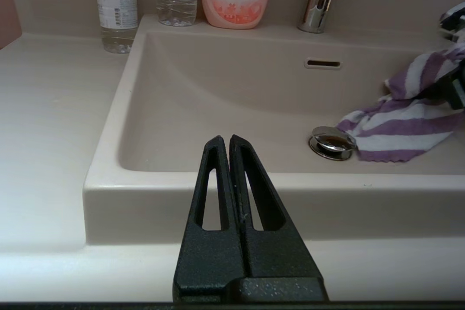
The chrome drain plug at (332, 144) gets reached by a sideways scan starting at the image centre if the scan goes which way, right or left?
right
If the robot grabbed at the view's centre and missed the chrome drain plug at (332, 144), on which side of the chrome drain plug at (332, 144) did that attempt land, right or left?
left
